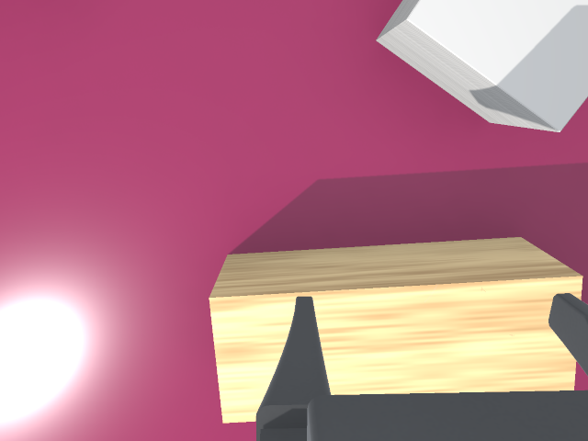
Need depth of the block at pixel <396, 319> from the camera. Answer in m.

0.188

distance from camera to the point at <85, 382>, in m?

0.253

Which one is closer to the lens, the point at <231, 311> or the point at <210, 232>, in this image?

point at <231, 311>

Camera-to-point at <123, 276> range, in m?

0.240

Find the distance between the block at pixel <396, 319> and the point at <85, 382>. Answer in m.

0.163

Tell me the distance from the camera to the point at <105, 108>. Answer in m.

0.221

